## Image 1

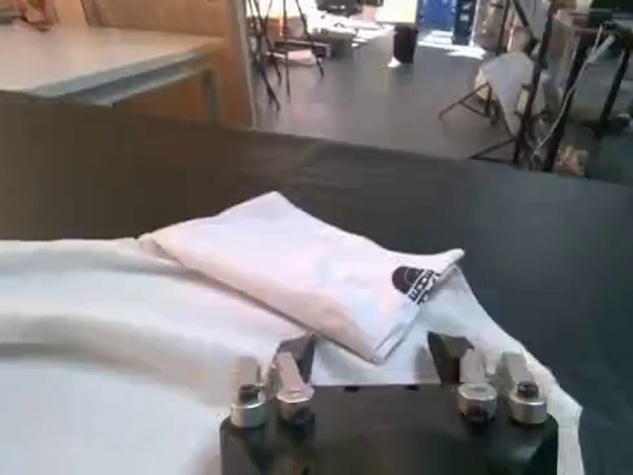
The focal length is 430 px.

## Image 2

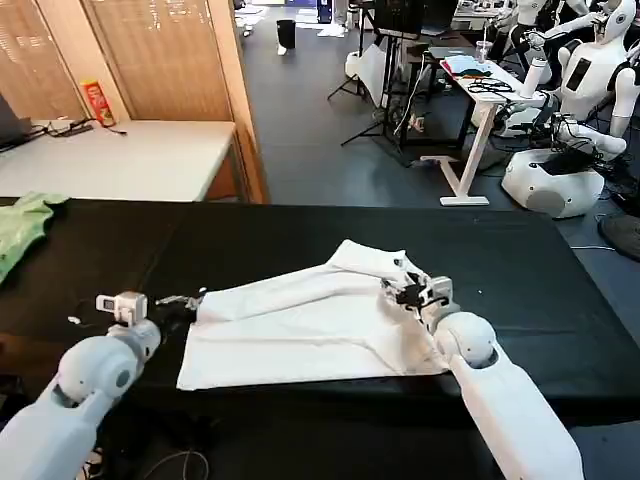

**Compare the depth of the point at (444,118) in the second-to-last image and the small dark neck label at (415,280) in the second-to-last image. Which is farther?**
point at (444,118) in the second-to-last image

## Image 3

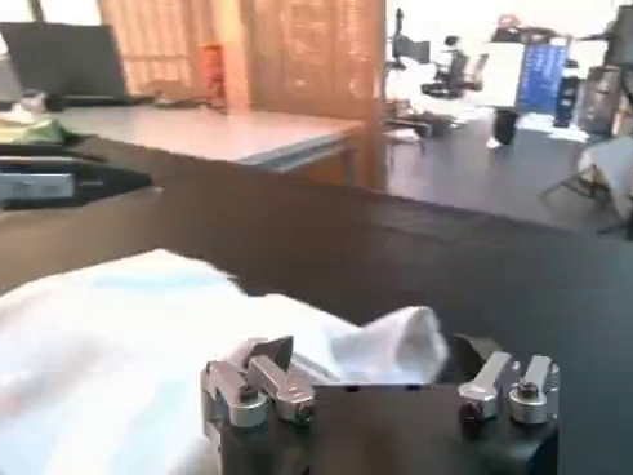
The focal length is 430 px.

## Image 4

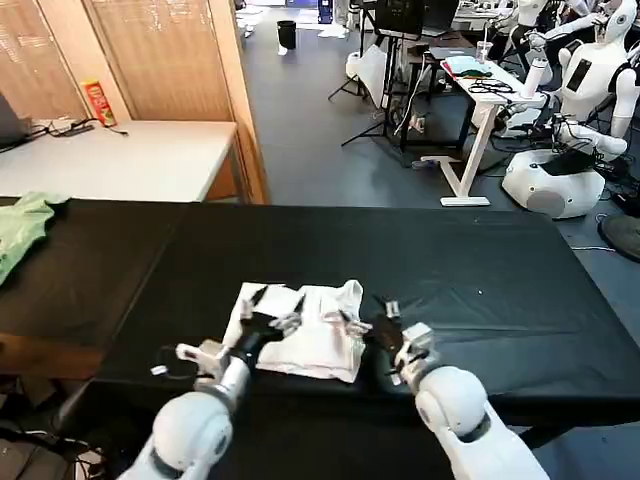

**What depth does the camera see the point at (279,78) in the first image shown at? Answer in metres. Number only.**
4.11

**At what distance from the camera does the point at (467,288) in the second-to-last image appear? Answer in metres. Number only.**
0.39

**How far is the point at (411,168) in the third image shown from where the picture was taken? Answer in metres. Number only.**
3.89

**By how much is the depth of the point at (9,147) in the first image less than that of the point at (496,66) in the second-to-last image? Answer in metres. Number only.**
5.66

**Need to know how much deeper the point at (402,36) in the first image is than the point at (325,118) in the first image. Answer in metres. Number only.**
1.57

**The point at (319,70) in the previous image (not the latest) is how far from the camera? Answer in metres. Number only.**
1.52

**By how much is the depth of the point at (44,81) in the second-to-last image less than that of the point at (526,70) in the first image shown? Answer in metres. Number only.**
1.23

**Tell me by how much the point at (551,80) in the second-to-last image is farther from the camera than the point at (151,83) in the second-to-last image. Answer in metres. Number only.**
3.96

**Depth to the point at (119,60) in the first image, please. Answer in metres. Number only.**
0.90

